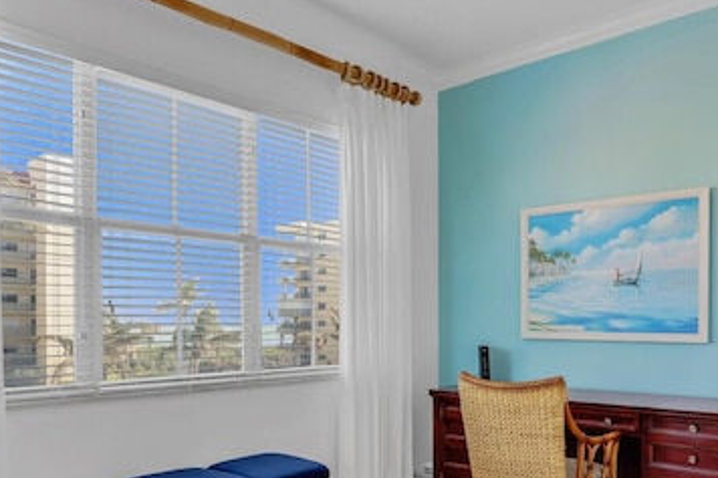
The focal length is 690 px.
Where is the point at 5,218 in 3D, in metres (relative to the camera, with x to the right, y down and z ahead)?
(-1.41, -0.08, 2.70)

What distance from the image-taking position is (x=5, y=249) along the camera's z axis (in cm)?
271

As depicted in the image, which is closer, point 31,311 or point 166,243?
point 31,311

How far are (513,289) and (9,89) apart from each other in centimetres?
304

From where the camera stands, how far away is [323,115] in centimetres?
411

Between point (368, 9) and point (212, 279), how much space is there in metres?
1.76

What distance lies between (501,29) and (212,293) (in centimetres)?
231

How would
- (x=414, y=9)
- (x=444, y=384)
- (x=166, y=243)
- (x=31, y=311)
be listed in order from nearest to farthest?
(x=31, y=311), (x=166, y=243), (x=414, y=9), (x=444, y=384)

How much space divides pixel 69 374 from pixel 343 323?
1636 millimetres

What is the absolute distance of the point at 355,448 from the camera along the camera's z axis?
13.1ft

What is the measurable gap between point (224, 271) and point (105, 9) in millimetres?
1352

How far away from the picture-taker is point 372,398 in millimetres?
4076

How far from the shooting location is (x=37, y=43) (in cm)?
280

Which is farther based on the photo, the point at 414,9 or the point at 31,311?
the point at 414,9

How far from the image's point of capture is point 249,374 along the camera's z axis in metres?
3.59

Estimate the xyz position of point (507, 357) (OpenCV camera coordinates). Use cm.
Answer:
(94, 76, 440)

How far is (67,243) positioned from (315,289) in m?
1.57

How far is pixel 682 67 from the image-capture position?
3.84m

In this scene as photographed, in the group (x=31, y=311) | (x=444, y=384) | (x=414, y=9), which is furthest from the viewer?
(x=444, y=384)

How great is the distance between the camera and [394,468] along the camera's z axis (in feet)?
13.9

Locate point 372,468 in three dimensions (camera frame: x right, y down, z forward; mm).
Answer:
(75, 1371, 4044)

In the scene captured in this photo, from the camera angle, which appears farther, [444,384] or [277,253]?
[444,384]

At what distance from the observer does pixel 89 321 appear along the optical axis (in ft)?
9.68
